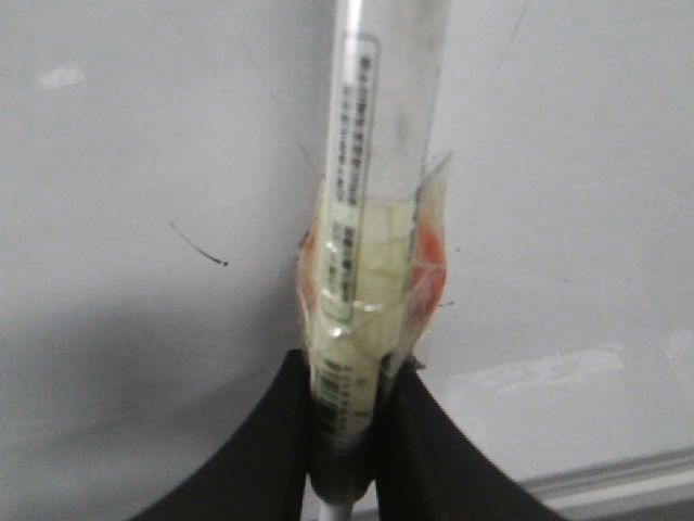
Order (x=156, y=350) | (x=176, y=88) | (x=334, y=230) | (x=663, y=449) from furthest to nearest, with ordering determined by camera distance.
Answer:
(x=663, y=449) → (x=156, y=350) → (x=176, y=88) → (x=334, y=230)

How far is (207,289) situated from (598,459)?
120mm

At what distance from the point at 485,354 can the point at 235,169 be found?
2.99 inches

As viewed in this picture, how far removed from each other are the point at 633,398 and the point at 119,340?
0.436 ft

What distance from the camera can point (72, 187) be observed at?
0.362 ft

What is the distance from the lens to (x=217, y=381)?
0.435ft

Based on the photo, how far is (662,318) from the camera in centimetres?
13.4

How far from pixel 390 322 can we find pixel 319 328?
0.012 meters

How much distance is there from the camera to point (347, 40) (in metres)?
0.069

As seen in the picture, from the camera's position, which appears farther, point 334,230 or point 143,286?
point 143,286

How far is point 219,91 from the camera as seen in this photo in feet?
0.341

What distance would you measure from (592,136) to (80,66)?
0.102 m

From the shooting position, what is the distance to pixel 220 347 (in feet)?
0.422

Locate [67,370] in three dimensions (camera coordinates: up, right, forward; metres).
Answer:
(-0.031, -0.067, 0.129)

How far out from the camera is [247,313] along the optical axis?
12.5 cm

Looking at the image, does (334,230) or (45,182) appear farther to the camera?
(45,182)

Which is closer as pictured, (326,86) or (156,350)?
(326,86)

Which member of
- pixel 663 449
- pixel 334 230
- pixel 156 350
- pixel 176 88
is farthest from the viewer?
pixel 663 449

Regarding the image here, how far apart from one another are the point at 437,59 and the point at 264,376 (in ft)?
0.276

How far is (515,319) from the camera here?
0.131 metres

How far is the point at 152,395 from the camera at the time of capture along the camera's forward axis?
13.3 centimetres

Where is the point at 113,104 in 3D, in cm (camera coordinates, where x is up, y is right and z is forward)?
(2.6, -4.5, 10.4)

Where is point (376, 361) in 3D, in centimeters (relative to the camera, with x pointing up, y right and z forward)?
(-2.1, 0.5, 9.1)
